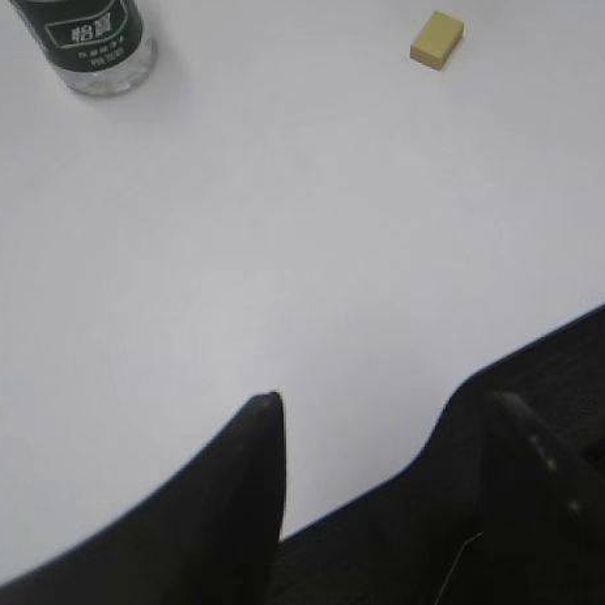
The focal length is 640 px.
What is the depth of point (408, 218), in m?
0.350
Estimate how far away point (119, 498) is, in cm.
29.3
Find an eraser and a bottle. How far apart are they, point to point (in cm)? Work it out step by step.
Eraser: pixel (435, 37), depth ≈ 38.5 cm
Bottle: pixel (81, 29), depth ≈ 32.5 cm
Difference across the image ≈ 18.5 cm
Depth difference = 38.5 - 32.5 = 6.0 cm
Straight-line distance = √(difference across the image² + depth difference²) = √(18.5² + 6.0²) = 19.4 cm
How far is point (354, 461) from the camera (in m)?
0.300
